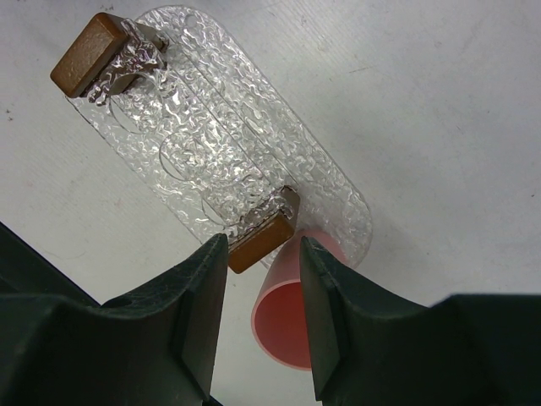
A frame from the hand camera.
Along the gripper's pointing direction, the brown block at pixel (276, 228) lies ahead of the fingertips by 5 cm.
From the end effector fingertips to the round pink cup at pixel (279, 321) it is 13 cm.
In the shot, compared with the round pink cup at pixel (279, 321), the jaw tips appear higher.
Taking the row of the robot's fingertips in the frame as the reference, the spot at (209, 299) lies below it.
